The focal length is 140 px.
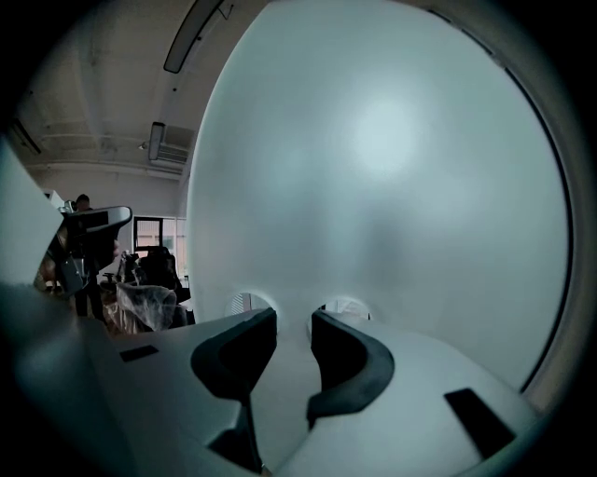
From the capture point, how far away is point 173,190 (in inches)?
119.76

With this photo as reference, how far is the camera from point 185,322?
78.1 centimetres

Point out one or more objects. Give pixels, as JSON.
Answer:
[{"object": "large frosted pale-green glass door", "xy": [393, 159]}]

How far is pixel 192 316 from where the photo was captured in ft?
2.967

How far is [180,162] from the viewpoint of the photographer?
2640 mm
